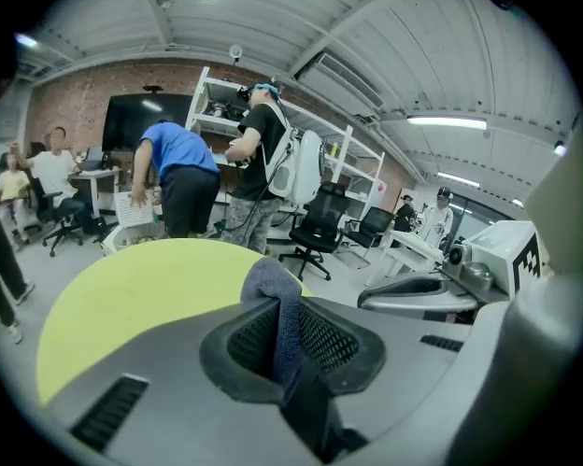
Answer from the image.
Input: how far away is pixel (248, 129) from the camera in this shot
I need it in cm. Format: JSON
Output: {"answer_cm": 60.9}
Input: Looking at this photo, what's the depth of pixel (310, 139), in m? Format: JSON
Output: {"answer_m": 0.657}
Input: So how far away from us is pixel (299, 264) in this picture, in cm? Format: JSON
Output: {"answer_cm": 189.8}
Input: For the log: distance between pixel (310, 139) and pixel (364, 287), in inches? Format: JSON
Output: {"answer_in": 76.6}
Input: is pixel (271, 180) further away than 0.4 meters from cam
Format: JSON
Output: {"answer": true}
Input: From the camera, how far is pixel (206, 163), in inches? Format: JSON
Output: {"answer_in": 28.4}
